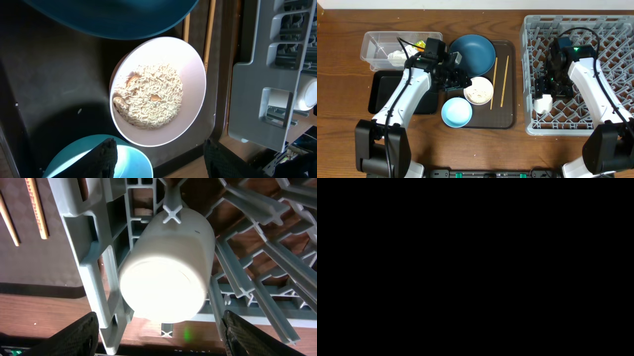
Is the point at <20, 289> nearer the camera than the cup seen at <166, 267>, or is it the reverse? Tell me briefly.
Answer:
Going with the cup seen at <166, 267>.
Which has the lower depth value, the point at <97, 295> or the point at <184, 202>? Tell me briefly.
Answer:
That would be the point at <97, 295>.
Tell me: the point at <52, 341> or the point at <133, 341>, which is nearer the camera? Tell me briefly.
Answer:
The point at <52, 341> is the nearer one.
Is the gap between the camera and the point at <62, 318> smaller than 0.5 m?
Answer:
yes
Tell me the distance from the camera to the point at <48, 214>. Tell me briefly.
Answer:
Depth: 0.184 m.
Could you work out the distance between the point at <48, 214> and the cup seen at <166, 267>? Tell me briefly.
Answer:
Just about 0.169 m.
